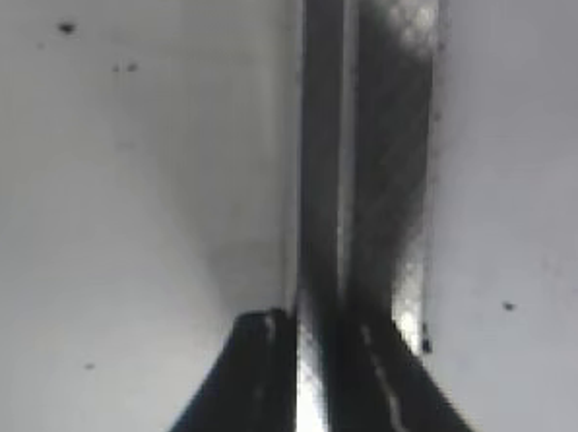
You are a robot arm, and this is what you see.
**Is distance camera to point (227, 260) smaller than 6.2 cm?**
no

